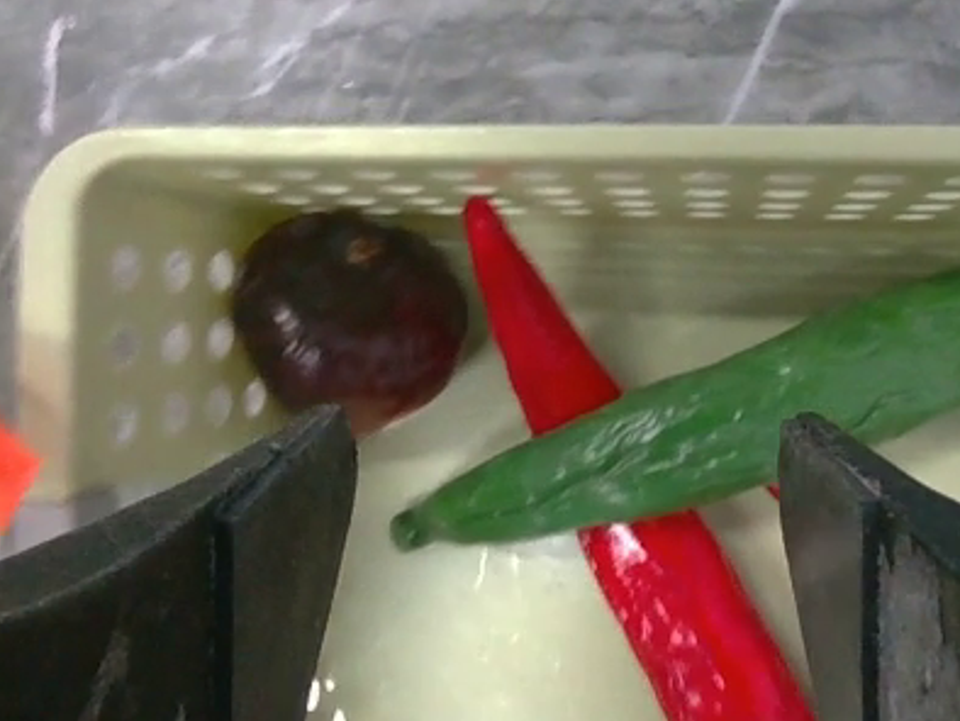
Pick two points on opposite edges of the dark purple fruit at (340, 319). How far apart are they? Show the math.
Physical span ≈ 4.8 cm
Endpoints: (238, 285), (457, 358)
Span in pixels = √((457 - 238)² + (358 - 285)²) = 231 px
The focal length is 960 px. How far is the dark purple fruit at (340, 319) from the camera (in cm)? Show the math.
Distance = focal length · physical span / span in pixels = 960 · 4.8 / 231 = 19.9 cm
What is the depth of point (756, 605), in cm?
23.0
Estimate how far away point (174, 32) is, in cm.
24.8
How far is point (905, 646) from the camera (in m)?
0.095
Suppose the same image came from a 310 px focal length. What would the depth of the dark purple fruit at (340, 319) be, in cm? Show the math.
Distance = focal length · physical span / span in pixels = 310 · 4.8 / 231 = 6.4 cm
